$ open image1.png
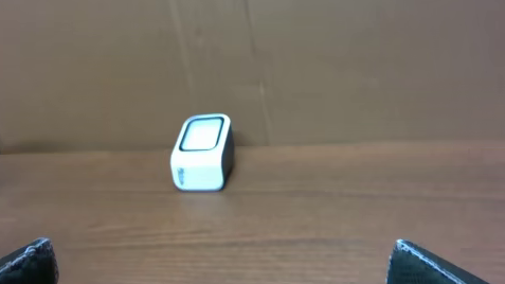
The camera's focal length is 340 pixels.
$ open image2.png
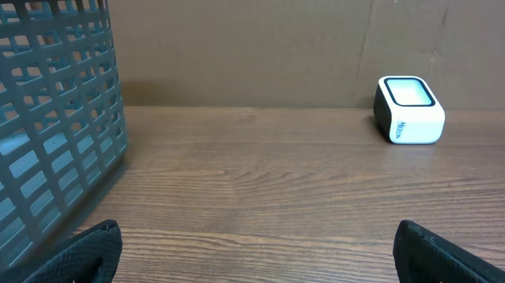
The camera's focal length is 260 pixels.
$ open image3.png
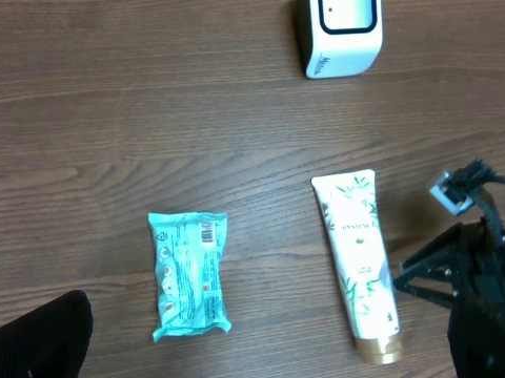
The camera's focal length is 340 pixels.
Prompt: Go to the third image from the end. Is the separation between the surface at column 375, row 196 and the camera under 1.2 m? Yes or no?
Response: Yes

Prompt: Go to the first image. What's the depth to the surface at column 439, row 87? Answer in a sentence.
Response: The camera sees the surface at column 439, row 87 at a depth of 0.568 m.

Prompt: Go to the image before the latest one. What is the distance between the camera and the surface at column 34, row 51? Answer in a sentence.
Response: The surface at column 34, row 51 appears at a camera distance of 0.225 m.

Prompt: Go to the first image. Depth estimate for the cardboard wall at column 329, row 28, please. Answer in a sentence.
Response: Along the camera's viewing axis, the cardboard wall at column 329, row 28 is 0.570 m out.

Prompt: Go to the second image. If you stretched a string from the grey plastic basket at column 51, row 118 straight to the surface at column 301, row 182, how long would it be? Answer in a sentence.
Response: The real-world distance between the grey plastic basket at column 51, row 118 and the surface at column 301, row 182 is approximately 0.308 m.

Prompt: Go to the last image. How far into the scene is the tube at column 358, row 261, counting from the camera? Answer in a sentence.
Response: The distance from the camera to the tube at column 358, row 261 is 0.382 m.

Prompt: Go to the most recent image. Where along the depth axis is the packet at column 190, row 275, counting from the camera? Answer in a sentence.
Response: Judging by eye, the packet at column 190, row 275 is 0.356 m from the camera.

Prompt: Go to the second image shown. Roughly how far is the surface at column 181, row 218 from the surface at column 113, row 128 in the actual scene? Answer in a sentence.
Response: The actual distance between the surface at column 181, row 218 and the surface at column 113, row 128 is close to 0.152 m.

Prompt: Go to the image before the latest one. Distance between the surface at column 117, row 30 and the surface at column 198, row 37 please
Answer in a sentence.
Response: A string stretched from the surface at column 117, row 30 to the surface at column 198, row 37 would measure 0.183 m.

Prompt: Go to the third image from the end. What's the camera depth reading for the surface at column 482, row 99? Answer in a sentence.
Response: The camera depth at the surface at column 482, row 99 is 0.559 m.

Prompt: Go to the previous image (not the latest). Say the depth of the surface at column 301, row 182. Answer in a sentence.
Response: The camera depth at the surface at column 301, row 182 is 0.378 m.

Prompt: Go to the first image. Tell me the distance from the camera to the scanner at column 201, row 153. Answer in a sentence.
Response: The scanner at column 201, row 153 is at a depth of 0.556 m.

